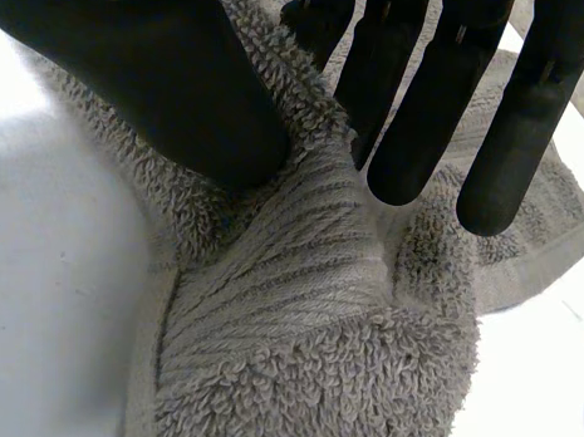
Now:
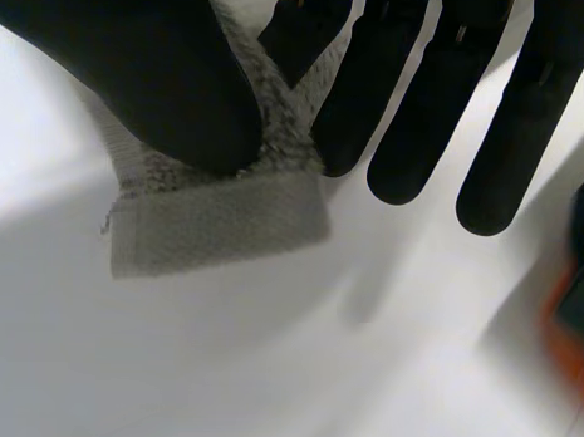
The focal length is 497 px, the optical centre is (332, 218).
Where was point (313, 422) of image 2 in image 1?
out of view
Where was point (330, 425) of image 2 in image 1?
out of view
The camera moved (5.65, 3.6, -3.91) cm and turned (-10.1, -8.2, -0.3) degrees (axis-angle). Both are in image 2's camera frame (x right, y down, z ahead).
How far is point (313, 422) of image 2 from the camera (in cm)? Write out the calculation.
Match in image 1: out of view, so can't triangulate
Depth ≈ 16.7 cm
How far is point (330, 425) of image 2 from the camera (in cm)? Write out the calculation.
Match in image 1: out of view, so can't triangulate
Depth ≈ 17.0 cm
